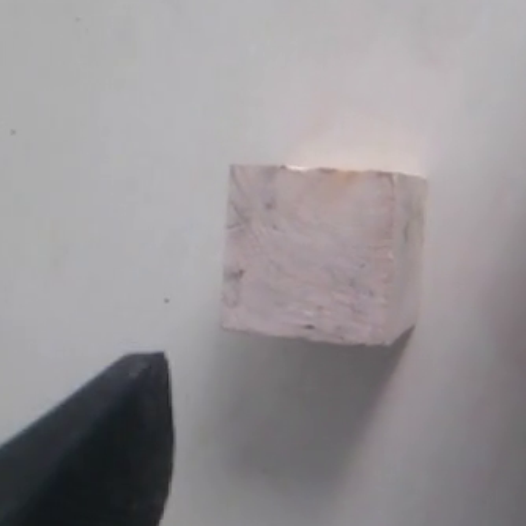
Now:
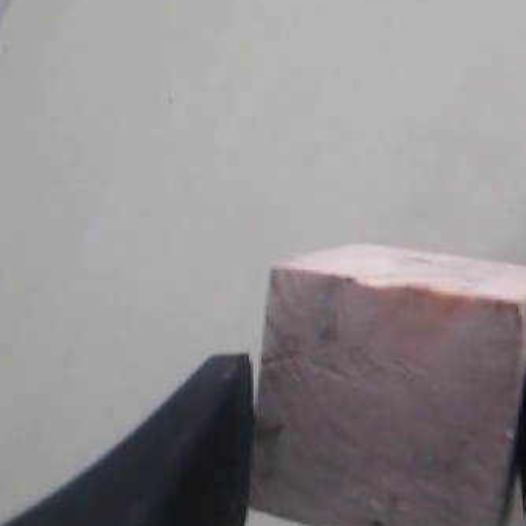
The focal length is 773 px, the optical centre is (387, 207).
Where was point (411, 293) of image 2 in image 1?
moved
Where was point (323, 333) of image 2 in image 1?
moved
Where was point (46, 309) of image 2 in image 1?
out of view
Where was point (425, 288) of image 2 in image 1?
moved
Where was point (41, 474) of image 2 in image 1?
out of view
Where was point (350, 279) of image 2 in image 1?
moved
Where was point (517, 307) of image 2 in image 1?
moved
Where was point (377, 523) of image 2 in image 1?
moved
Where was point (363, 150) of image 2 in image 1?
[226, 9]
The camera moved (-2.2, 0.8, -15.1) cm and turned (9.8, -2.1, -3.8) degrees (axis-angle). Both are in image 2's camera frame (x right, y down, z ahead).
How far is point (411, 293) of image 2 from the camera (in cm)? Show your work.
Match in image 1: it moved, so can't triangulate
Depth by eye ~ 10.9 cm
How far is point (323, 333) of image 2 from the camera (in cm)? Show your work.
Match in image 1: it moved, so can't triangulate
Depth by eye ~ 11.2 cm
